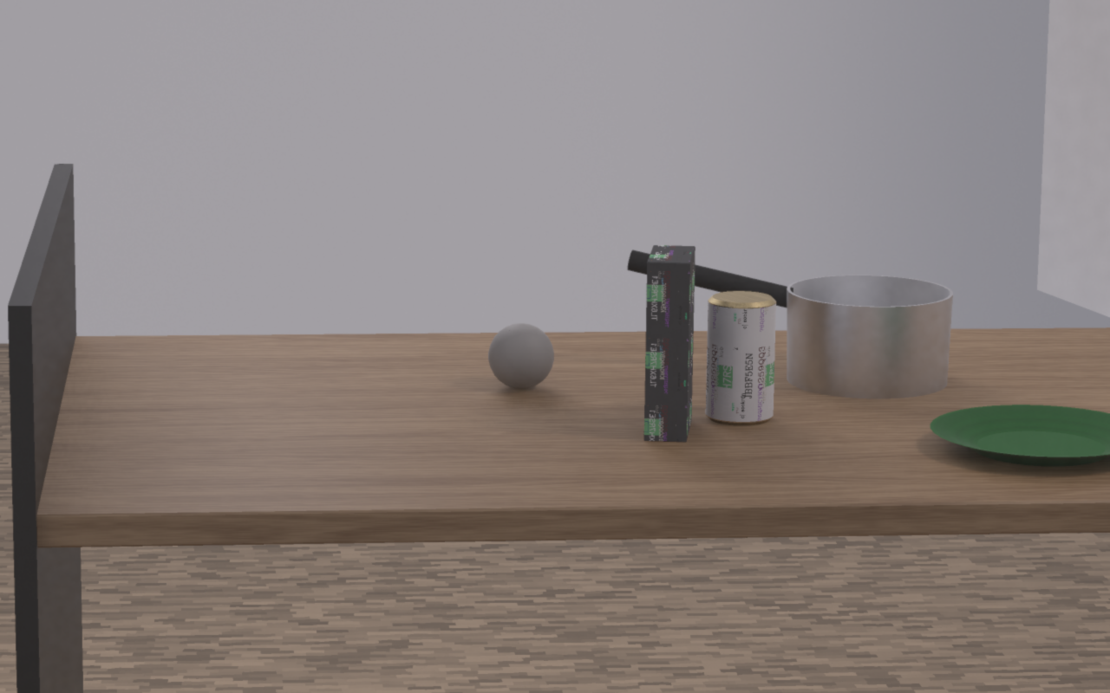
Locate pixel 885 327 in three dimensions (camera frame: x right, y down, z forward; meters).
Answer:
(0.332, -0.020, 3.323)

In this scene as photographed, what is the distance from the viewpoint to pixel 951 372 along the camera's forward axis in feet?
11.371

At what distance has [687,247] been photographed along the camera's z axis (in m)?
3.194

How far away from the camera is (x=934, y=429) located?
313.2 centimetres

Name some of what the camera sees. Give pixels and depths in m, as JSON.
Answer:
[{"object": "pot", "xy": [852, 333], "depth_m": 3.328}, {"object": "plate", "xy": [1029, 433], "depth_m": 3.185}]

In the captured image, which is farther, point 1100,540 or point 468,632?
point 1100,540

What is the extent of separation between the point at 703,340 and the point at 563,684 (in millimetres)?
1786

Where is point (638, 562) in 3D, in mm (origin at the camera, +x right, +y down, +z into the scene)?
(152, 392, 6004)

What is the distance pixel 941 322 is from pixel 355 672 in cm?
218.8

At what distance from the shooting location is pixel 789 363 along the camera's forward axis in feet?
11.158

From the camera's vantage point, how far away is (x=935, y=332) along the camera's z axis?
131.94 inches

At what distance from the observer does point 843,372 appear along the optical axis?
10.958 feet

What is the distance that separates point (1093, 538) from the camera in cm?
620.2

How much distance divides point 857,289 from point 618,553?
2.626 m

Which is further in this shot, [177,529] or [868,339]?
[868,339]

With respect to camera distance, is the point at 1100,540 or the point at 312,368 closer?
the point at 312,368

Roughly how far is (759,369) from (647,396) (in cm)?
12.9

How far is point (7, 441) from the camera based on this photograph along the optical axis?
684.1cm
